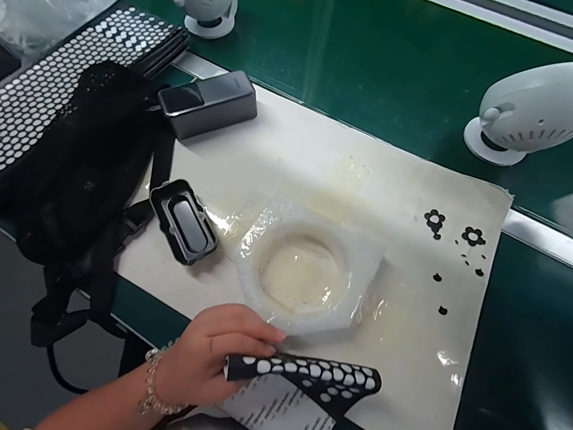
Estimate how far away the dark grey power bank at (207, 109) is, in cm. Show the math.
Endpoints: (164, 116), (254, 88)
True span ≈ 14.0 cm
Apparent span = sqrt((254 - 164)^2 + (116 - 88)^2) = 94 px
Focal length ≈ 250 px
Distance from the camera = focal length * true span / apparent span = 250 * 14.0 / 94 = 37.2 cm
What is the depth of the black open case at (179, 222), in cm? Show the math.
Endpoints: (165, 182), (203, 258)
True span ≈ 10.6 cm
Apparent span = sqrt((203 - 165)^2 + (258 - 182)^2) = 85 px
Distance from the camera = focal length * true span / apparent span = 250 * 10.6 / 85 = 31.2 cm
